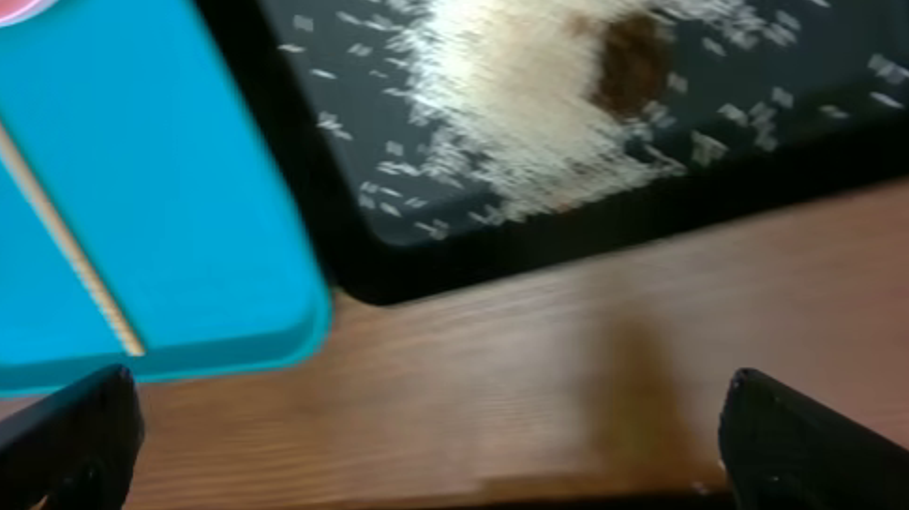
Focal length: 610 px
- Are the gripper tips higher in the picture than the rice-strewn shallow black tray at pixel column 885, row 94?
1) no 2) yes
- 1)
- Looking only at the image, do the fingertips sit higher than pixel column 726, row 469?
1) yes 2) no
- 1)
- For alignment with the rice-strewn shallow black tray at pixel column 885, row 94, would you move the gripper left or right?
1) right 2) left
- 1)
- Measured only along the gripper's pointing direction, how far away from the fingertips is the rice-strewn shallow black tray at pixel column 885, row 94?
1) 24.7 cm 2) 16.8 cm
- 2)
